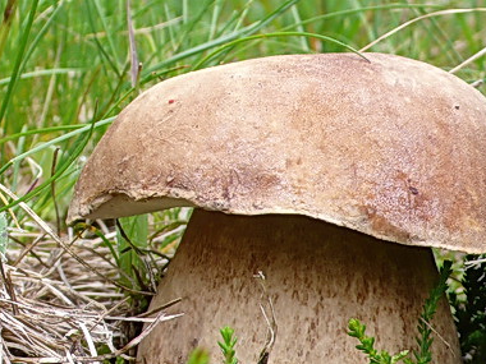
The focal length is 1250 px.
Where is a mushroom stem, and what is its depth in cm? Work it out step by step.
Location: (303, 319)
Edge pixels: (160, 289), (459, 355)
Span in the image = sqrt((459 - 160)^2 + (355 - 289)^2) = 306 px
True span ≈ 8.3 cm
Depth = focal length * true span / span in the image = 1250 * 8.3 / 306 = 33.9 cm
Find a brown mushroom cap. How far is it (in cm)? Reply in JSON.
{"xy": [326, 153], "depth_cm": 29.8}
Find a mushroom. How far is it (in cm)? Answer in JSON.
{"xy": [315, 219], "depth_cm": 32.6}
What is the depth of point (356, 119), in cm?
30.4
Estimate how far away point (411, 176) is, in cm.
30.0
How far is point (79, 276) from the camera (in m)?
0.43
